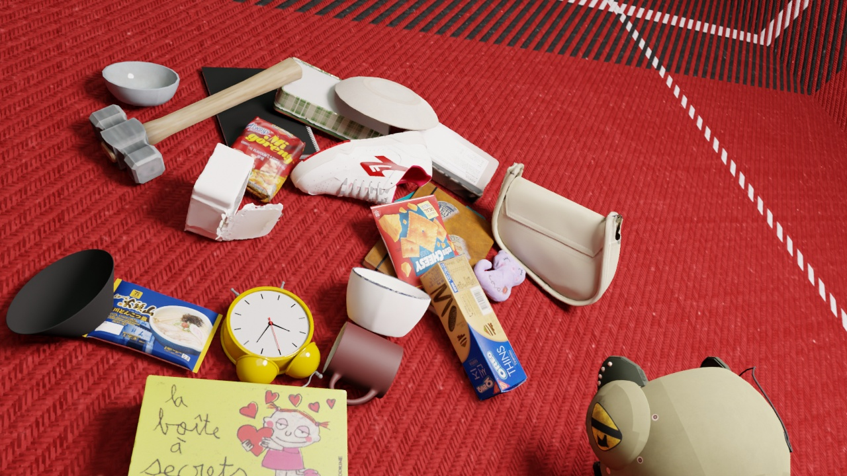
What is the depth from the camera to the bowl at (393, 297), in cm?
83.8
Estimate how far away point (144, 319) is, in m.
0.722
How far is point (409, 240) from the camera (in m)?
0.932
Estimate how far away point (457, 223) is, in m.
1.001
